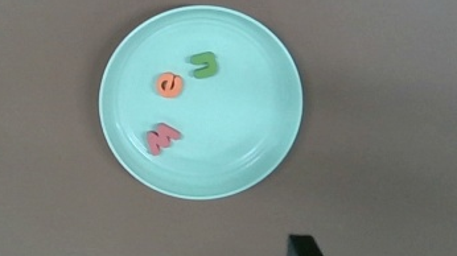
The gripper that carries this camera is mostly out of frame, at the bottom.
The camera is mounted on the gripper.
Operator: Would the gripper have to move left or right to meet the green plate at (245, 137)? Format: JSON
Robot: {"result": "right"}
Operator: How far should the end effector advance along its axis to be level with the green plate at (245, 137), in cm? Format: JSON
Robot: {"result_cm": 35.9}
